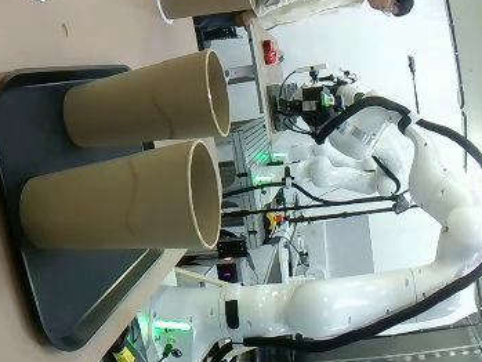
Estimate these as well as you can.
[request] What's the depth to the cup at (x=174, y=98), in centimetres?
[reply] 45.3 cm or so.
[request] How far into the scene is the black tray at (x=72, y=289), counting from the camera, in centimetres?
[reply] Approximately 48.7 cm.
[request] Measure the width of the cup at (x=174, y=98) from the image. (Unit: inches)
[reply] Somewhere near 2.8 in.
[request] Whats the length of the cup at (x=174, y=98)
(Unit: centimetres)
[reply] Around 16.8 cm long.
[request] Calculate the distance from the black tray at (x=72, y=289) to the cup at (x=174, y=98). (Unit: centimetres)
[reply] 21.0 cm
